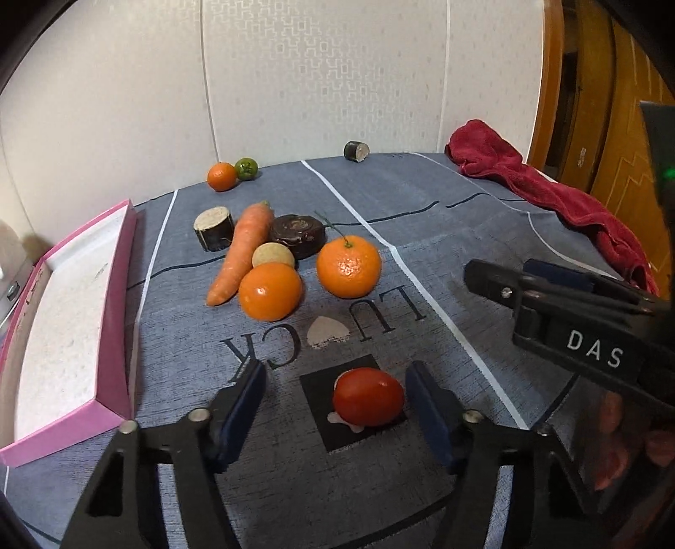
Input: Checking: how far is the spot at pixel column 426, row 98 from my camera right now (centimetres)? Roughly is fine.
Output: The depth is 33 centimetres.
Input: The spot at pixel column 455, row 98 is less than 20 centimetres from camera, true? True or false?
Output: false
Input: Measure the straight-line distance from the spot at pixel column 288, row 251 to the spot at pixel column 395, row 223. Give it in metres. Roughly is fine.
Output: Approximately 0.11 metres.
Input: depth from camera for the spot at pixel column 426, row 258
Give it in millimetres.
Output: That's 190 millimetres.
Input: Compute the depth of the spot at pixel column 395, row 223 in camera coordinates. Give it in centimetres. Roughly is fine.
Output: About 22 centimetres.
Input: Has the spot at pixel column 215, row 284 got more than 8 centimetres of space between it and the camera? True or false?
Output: true
